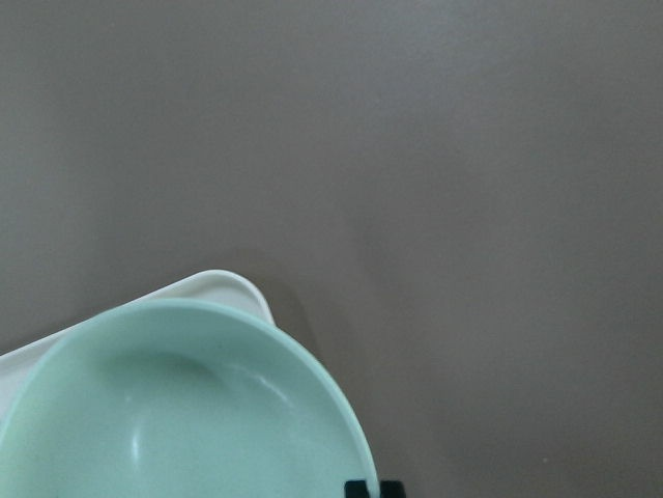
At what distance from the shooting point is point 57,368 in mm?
208

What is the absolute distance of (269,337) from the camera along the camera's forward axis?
235 millimetres

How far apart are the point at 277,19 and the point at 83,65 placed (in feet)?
0.454

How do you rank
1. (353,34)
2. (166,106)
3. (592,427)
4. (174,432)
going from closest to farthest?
(174,432), (592,427), (353,34), (166,106)

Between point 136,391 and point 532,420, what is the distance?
205 mm

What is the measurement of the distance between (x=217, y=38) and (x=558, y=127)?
0.698 feet

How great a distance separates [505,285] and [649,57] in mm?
143

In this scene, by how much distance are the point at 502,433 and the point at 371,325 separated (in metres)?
0.093

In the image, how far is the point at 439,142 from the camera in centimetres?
27.5

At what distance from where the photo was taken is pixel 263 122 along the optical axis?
297 millimetres

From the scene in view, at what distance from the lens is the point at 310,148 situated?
291 mm

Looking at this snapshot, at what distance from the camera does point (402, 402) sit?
0.907 feet

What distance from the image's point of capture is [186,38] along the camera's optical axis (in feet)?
1.013

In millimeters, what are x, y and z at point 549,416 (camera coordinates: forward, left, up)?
(260, -118, -92)

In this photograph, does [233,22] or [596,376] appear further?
[233,22]

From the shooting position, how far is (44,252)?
32.7cm

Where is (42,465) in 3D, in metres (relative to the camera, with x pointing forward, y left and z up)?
(0.200, 0.122, -0.092)

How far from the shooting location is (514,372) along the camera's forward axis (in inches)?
10.40

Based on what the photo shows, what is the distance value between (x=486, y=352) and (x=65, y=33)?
343 mm

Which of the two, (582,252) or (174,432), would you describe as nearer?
(174,432)

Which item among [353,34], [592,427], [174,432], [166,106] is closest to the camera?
[174,432]

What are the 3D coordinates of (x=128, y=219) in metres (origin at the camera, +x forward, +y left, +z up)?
(0.315, 0.134, 0.018)
